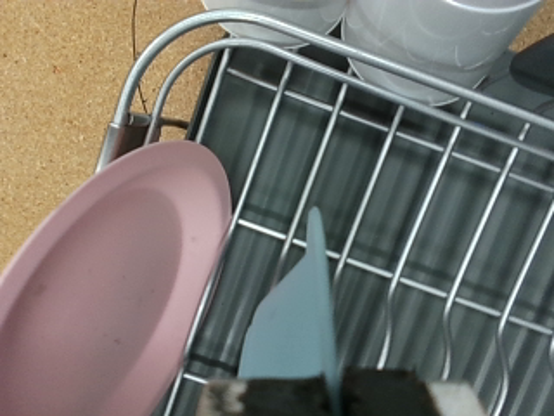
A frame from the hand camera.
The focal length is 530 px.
* **estimated depth of the spot at (307, 146):** 29.6 centimetres
* **the spot at (461, 279) camera distance:** 27.9 centimetres
* **point-to-point distance the spot at (461, 279)–the spot at (199, 229):** 13.9 centimetres
* **range the spot at (395, 16) to the spot at (213, 162):** 9.7 centimetres
* **the spot at (307, 146)–the spot at (248, 252) distance:** 6.9 centimetres
* **the spot at (115, 16) depth value:** 35.3 centimetres
* **camera-to-spot at (395, 16) distance:** 19.7 centimetres
